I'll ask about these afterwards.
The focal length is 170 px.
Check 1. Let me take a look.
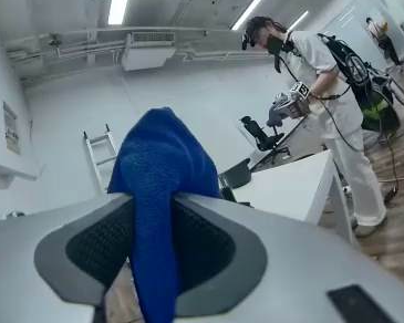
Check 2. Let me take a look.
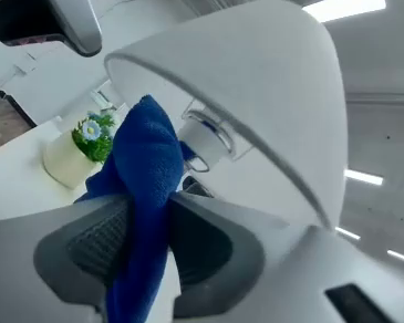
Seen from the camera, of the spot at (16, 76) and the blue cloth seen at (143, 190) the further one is the spot at (16, 76).
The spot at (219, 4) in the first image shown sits 2.86 metres from the camera.
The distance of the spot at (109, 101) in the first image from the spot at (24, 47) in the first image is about 1.66 metres.
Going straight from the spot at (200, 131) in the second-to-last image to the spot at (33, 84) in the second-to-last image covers 3.39 metres.
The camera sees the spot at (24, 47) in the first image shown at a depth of 1.06 metres.
